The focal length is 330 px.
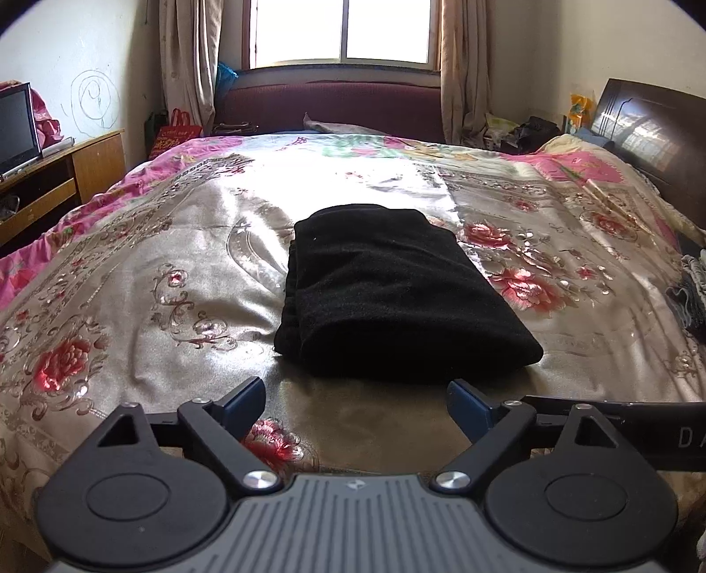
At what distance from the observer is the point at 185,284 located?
360 millimetres

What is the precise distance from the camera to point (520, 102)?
1874mm

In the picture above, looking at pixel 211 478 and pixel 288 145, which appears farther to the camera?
pixel 288 145

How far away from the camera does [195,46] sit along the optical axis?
5.020ft

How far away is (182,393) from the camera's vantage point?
0.761 ft

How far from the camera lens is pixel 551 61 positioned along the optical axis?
144.3 centimetres

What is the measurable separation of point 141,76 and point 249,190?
2158 mm

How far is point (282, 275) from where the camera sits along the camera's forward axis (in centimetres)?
37.9

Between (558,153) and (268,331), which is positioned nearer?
(268,331)

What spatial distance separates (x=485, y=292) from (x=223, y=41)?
2.662 meters

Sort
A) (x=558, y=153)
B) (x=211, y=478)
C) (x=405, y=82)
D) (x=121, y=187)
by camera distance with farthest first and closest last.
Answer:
(x=405, y=82), (x=558, y=153), (x=121, y=187), (x=211, y=478)

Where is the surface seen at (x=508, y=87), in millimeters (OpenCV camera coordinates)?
(1109, -1586, 1826)

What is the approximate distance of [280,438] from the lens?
0.223 meters

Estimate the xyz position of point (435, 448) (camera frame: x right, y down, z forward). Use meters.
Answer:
(0.055, 0.101, 0.212)

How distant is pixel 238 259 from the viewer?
402mm

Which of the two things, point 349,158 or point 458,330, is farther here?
point 349,158

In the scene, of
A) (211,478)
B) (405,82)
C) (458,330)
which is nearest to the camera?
(211,478)

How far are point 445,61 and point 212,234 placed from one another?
2.165 meters

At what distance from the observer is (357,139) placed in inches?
45.97

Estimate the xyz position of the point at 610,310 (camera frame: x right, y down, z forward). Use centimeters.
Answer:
(35.4, 0.8, 35.7)

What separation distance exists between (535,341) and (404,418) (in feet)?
0.421

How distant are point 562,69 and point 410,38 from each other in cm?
113.2

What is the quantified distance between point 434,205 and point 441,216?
53 millimetres
